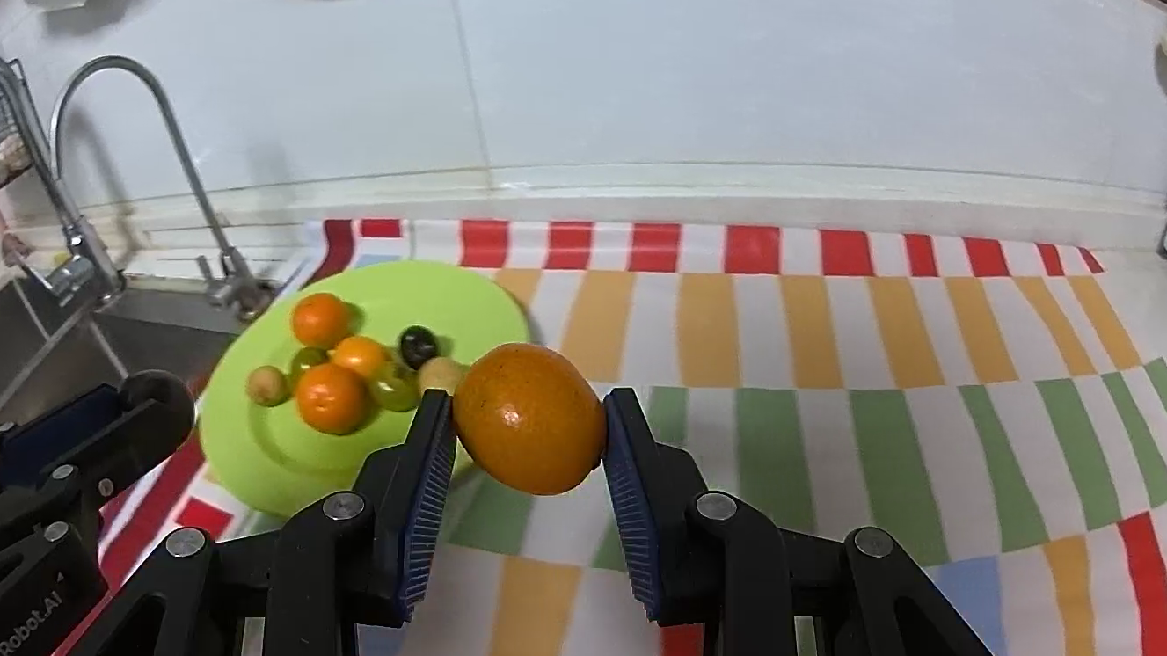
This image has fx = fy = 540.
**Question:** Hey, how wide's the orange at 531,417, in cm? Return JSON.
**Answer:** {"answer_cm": 3.4}

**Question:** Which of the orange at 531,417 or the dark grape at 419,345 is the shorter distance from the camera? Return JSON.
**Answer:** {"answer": "orange"}

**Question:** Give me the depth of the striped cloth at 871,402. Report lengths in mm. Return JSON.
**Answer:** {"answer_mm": 255}

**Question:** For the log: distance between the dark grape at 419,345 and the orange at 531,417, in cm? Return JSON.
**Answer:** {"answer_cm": 22.5}

